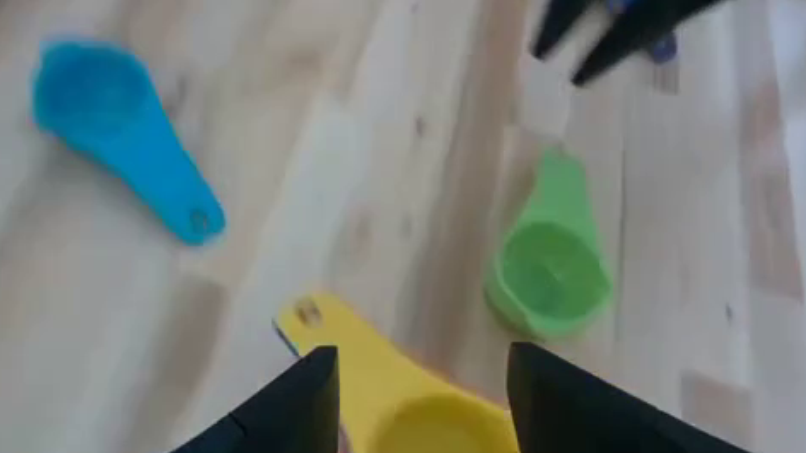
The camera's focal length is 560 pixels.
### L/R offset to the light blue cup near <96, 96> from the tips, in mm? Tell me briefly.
Close to 171 millimetres to the left.

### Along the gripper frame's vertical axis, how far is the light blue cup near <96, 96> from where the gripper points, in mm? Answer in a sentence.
I'd say 43 millimetres up.

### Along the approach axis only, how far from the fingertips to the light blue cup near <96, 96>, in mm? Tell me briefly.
238 millimetres along the approach axis.

